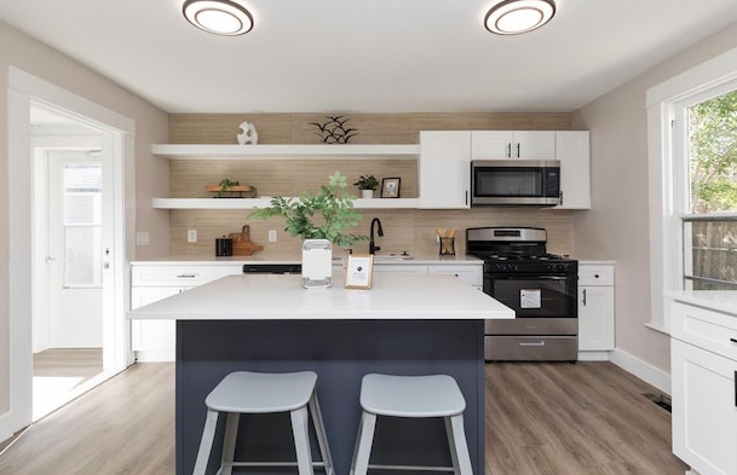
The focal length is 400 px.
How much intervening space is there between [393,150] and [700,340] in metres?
2.64

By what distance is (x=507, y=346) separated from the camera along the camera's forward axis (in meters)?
3.38

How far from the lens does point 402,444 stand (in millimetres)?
1687

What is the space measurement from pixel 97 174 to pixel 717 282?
203 inches

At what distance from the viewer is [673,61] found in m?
2.71

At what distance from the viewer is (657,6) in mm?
2091

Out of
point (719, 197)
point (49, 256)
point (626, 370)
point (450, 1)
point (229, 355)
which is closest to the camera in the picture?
point (229, 355)

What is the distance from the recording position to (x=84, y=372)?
3210mm

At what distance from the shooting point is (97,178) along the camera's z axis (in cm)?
388

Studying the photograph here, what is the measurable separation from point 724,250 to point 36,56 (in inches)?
172

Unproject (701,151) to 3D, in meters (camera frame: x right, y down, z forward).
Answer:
(2.19, -0.57, 2.64)

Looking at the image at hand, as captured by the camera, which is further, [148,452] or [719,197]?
[719,197]

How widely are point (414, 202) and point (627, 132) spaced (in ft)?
5.90

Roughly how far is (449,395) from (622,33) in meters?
2.37

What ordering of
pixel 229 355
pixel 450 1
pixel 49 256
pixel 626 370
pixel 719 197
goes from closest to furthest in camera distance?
pixel 229 355 < pixel 450 1 < pixel 719 197 < pixel 626 370 < pixel 49 256

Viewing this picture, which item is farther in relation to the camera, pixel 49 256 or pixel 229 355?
pixel 49 256

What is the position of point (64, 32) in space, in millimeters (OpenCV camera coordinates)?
(-1781, -1206, 2282)

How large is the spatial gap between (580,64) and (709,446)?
2.41 m

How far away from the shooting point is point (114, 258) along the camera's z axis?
3238 millimetres

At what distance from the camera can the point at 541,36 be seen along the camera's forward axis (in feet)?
7.89

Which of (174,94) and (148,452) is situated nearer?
(148,452)

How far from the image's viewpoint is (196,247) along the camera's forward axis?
4.02 meters

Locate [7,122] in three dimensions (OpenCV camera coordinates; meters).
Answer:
(-2.01, -0.64, 2.16)
